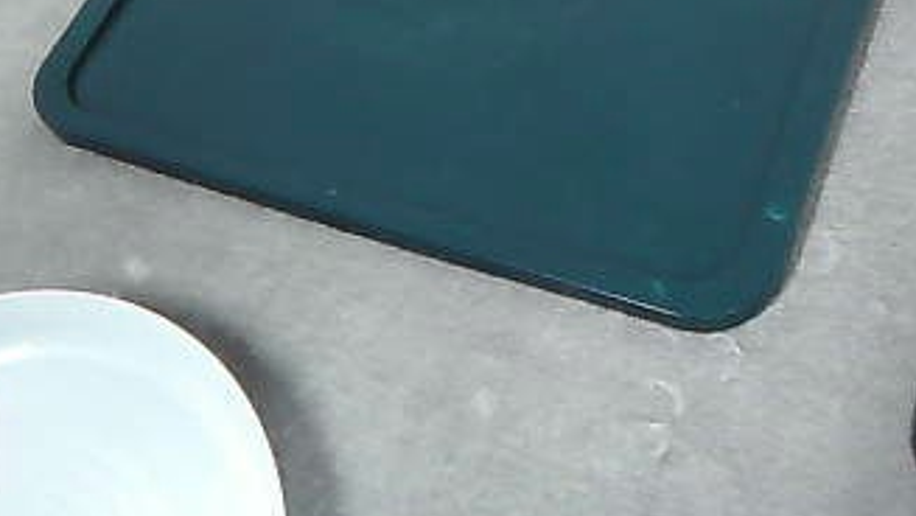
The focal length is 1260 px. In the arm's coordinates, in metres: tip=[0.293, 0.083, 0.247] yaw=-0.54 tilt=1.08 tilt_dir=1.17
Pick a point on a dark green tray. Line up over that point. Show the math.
Dark green tray: at (469, 60)
Going straight down, the gripper lands: below the picture
Error right in the picture ≈ -0.043 m
Error up in the picture ≈ 0.225 m
Picture right, in the arm's axes = (cos(yaw), sin(yaw)) = (cos(-0.54), sin(-0.54)) = (0.858, -0.514)
Picture up, in the arm's axes = (-sin(yaw), cos(yaw)) = (0.514, 0.858)
Move = error right × picture right + error up × picture up = -0.043 × (0.858, -0.514) + 0.225 × (0.514, 0.858) = (0.079, 0.215) m
Goal = tip + move = (0.293, 0.083) + (0.079, 0.215) = (0.372, 0.298) m
Length of the move = √(0.079² + 0.215²) = 0.229 m
Lined up to begin with (within 0.02 m)? 0.229 ≥ 0.02, so no
